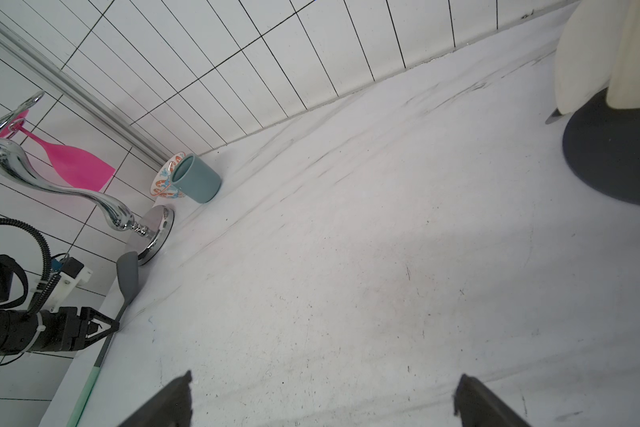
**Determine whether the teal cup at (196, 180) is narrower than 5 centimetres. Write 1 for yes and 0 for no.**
0

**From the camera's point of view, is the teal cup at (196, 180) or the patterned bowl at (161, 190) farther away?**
patterned bowl

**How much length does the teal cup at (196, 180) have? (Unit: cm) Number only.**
9.9

